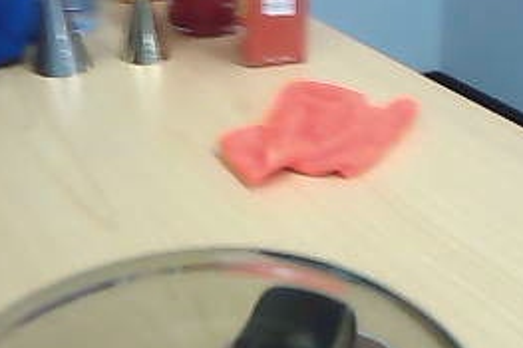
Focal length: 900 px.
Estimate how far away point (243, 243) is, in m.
0.65
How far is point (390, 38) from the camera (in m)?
2.61
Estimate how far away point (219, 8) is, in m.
1.00
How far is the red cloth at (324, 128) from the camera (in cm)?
80.1
